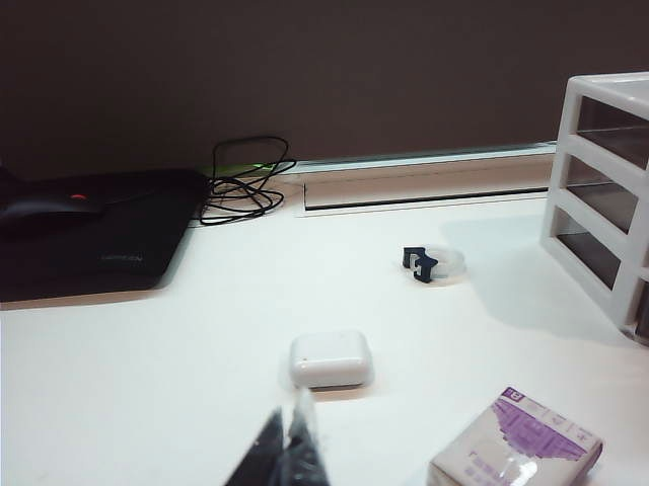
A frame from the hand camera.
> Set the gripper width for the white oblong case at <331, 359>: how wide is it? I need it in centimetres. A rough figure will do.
4 centimetres
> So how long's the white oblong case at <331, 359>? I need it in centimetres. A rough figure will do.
6 centimetres
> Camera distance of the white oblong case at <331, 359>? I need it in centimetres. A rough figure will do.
31 centimetres
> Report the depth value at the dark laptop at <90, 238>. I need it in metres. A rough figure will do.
0.47 metres
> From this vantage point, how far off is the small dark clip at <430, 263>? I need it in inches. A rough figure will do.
16 inches
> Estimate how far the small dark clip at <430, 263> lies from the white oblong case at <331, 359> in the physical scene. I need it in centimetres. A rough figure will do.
15 centimetres
